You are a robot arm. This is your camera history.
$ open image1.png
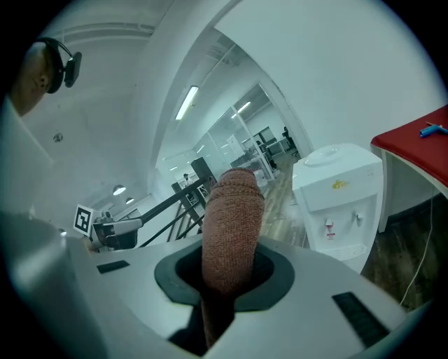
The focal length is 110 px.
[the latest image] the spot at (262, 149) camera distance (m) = 3.55
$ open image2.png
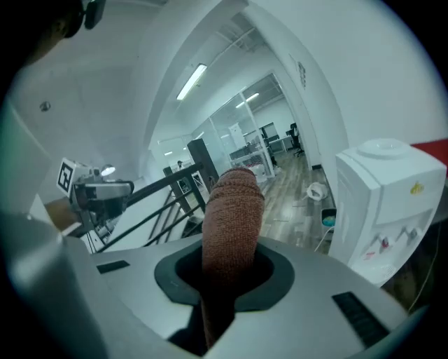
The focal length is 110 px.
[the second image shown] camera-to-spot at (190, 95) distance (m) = 2.75
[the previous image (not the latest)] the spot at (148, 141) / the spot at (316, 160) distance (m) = 2.72
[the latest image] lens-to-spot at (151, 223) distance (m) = 1.78
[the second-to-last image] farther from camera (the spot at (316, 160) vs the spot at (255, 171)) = spot at (255, 171)
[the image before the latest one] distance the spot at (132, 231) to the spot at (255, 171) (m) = 2.92
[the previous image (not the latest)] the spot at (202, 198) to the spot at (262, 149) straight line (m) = 3.05
